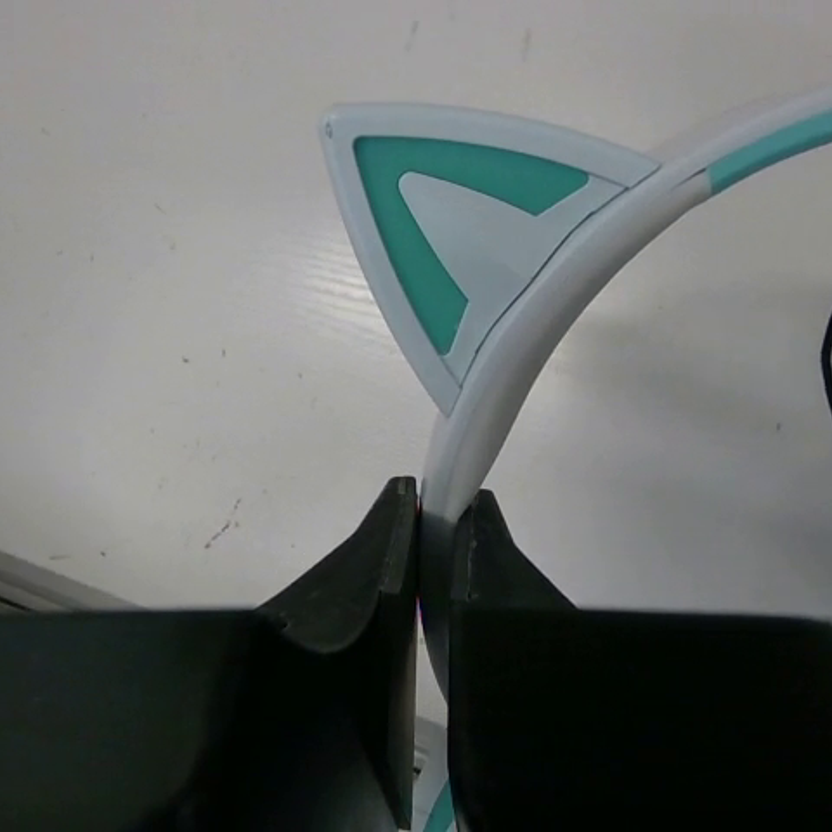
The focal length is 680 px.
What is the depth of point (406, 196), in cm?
10.9
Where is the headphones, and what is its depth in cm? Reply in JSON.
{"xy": [489, 221], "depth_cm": 11.0}
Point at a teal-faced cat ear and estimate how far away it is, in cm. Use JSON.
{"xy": [461, 200], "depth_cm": 10.9}
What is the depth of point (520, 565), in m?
0.095
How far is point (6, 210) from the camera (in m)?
0.431
